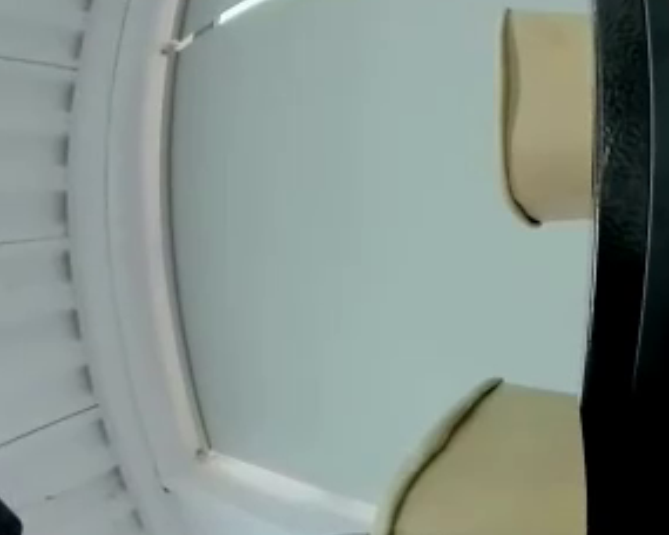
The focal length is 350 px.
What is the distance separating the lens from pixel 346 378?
3.336ft

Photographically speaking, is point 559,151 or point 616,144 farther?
point 559,151

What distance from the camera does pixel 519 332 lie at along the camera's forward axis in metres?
0.710

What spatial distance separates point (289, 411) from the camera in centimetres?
117.9

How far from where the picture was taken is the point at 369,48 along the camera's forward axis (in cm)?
96.5

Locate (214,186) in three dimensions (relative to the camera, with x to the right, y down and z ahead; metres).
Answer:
(-0.424, -0.288, 1.354)

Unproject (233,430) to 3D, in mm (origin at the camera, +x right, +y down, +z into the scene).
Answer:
(-441, 625, 1401)

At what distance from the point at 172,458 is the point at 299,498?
0.711 meters

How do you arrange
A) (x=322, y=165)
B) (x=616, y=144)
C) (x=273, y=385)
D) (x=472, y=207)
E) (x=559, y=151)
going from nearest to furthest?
1. (x=616, y=144)
2. (x=559, y=151)
3. (x=472, y=207)
4. (x=322, y=165)
5. (x=273, y=385)

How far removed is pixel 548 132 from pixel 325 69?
3.431ft

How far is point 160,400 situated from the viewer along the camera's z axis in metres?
1.488

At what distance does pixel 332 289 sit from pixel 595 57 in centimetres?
94.1

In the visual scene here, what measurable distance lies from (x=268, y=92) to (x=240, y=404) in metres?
1.071

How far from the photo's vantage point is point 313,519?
0.987 meters

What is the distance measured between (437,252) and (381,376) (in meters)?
0.371

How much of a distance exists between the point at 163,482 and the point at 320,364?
1.067 metres

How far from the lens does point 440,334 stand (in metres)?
0.832

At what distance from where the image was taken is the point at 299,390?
44.94 inches

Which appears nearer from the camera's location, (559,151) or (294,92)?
(559,151)

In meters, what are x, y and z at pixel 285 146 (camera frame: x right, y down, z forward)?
(-0.154, -0.358, 1.135)

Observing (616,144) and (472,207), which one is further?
(472,207)

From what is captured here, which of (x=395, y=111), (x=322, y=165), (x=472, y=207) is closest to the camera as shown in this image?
(x=472, y=207)

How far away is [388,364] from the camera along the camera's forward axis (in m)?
0.925
